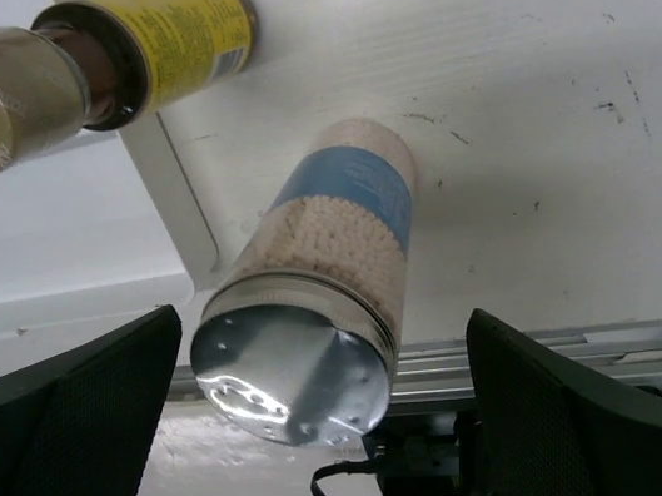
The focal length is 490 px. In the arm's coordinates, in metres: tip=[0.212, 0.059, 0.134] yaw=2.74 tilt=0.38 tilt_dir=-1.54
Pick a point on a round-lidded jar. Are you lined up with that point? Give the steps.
Round-lidded jar: pixel (297, 338)
Where the gripper would land: (322, 318)
Error right in the image ~ -0.001 m
Error up in the image ~ 0.012 m, after correcting for the viewing angle (in raw pixels, the point is below the landing spot)
Image right, in the arm's axes = (cos(yaw), sin(yaw)) = (cos(2.74), sin(2.74)) = (-0.920, 0.391)
Image up, in the arm's axes = (-sin(yaw), cos(yaw)) = (-0.391, -0.920)
Move = error right * image right + error up * image up = -0.001 * (-0.920, 0.391) + 0.012 * (-0.391, -0.920) = (-0.004, -0.011) m
Target = tip + move = (0.212, 0.059) + (-0.004, -0.011) = (0.208, 0.048) m
Length of the move = sqrt((-0.004)**2 + (-0.011)**2) = 0.012 m
Lined up (within 0.02 m)? 0.012 < 0.02, so yes
